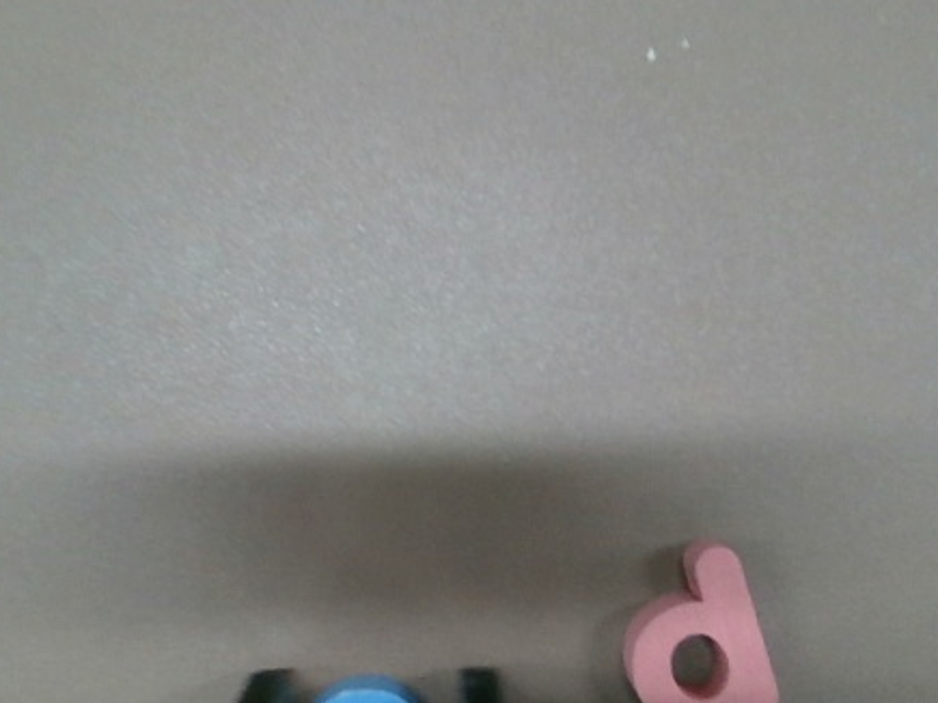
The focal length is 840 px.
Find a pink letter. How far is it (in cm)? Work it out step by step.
Pixel: (716, 613)
Edges: (626, 661), (758, 622)
Size in the image = √((758 − 626)² + (661 − 622)²) = 138 px
True size ≈ 2.6 cm
Depth = focal length × true size / size in the image = 840 × 2.6 / 138 = 15.8 cm
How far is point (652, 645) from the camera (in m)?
0.153
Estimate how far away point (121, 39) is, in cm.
15.9
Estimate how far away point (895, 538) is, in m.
0.160
